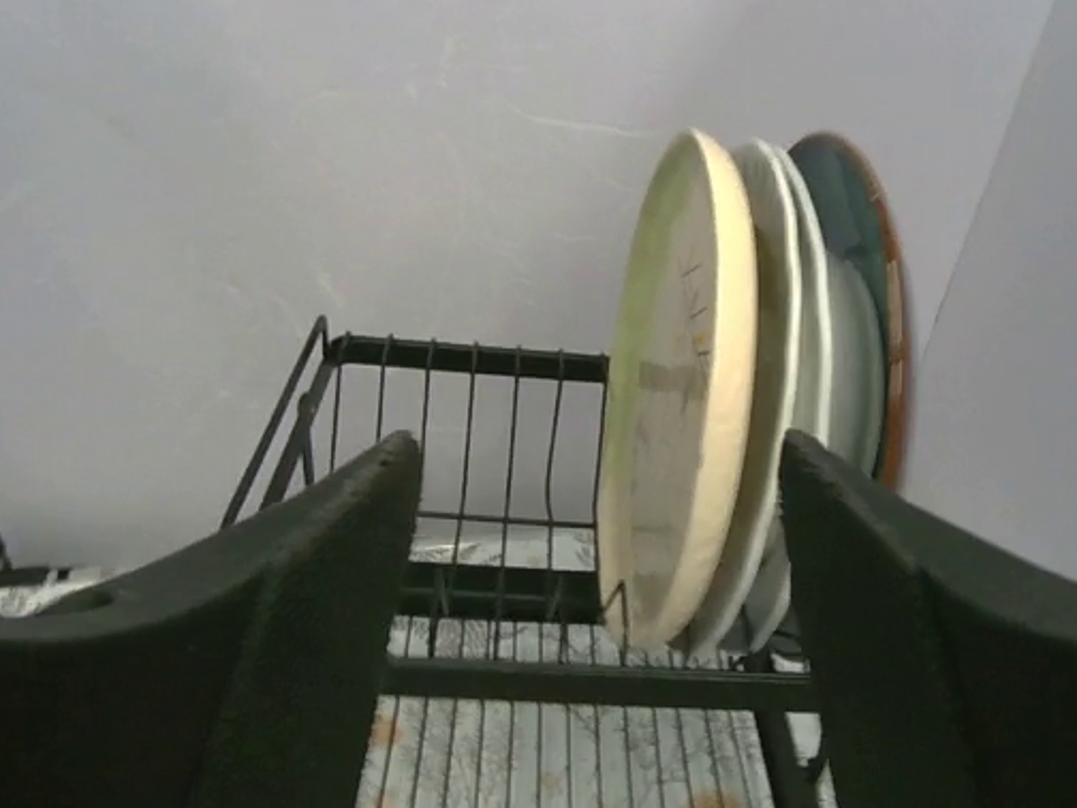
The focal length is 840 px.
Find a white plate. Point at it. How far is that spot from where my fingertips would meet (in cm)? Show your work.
Where the fingertips would meet: pixel (597, 449), depth ≈ 14.9 cm
White plate: pixel (701, 428), depth ≈ 25.0 cm
Forward = object depth − fingertip depth = 25.0 − 14.9 = 10.1 cm
Right of the fingertips ≈ 3.0 cm
Down from the fingertips ≈ 0.7 cm
Total distance = √(forward² + right² + down²) = √(10.1² + 3.0² + 0.7²) = 10.6 cm
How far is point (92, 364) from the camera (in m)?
0.558
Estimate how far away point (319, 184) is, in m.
0.530
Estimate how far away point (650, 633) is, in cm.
28.6
